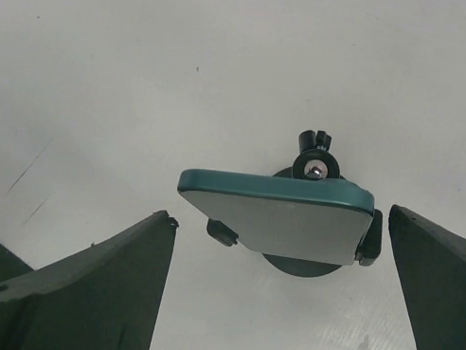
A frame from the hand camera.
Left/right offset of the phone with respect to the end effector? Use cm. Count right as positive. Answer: +1.4
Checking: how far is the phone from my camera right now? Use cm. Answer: 15.2
